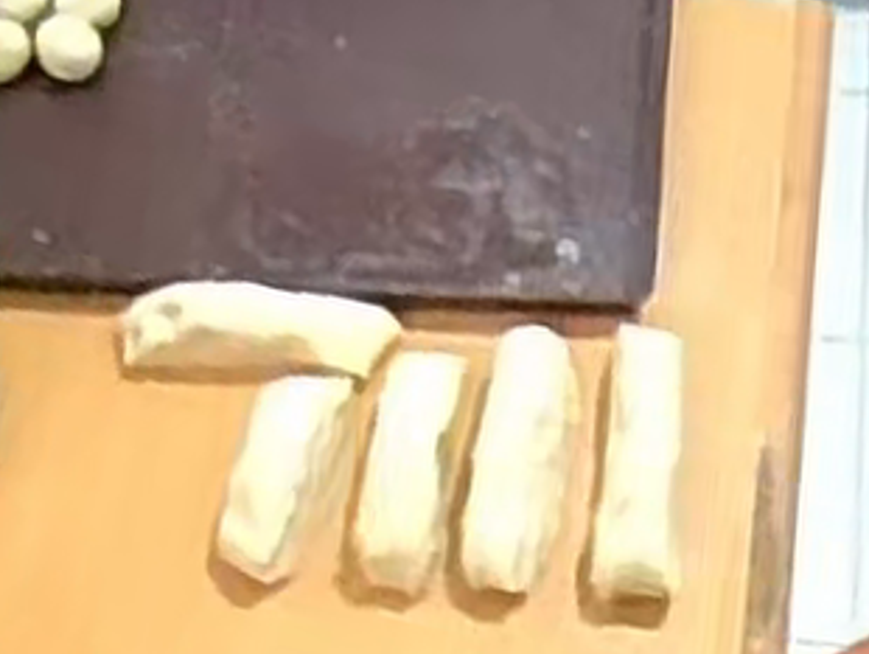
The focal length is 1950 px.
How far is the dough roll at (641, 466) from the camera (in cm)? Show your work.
Opposite edges: (641, 325), (631, 607)
Actual size ≈ 11.8 cm
Apparent size = sqrt((641 - 631)^2 + (607 - 325)^2) = 282 px
Distance from the camera = focal length * actual size / apparent size = 1950 * 11.8 / 282 = 81.6 cm
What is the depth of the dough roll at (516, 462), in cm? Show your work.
Opposite edges: (542, 325), (498, 598)
Actual size ≈ 11.8 cm
Apparent size = sqrt((542 - 498)^2 + (598 - 325)^2) = 277 px
Distance from the camera = focal length * actual size / apparent size = 1950 * 11.8 / 277 = 83.1 cm
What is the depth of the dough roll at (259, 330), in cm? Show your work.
Opposite edges: (118, 326), (400, 333)
Actual size ≈ 12.7 cm
Apparent size = sqrt((400 - 118)^2 + (333 - 326)^2) = 282 px
Distance from the camera = focal length * actual size / apparent size = 1950 * 12.7 / 282 = 87.8 cm
